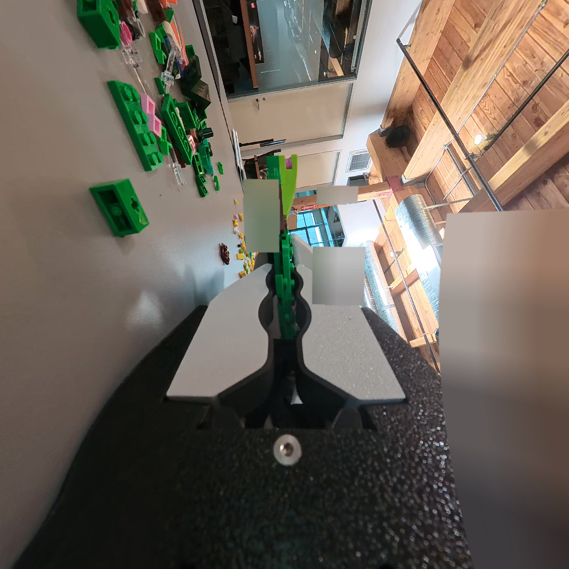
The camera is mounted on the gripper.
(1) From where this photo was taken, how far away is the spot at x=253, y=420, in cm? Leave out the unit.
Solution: 17.0
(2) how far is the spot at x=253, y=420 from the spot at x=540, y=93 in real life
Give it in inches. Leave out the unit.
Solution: 145.7
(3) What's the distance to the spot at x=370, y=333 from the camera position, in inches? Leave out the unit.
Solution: 3.3
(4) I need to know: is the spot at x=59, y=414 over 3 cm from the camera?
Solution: yes
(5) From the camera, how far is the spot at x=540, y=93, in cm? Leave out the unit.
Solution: 223.8
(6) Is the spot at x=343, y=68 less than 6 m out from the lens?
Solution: yes
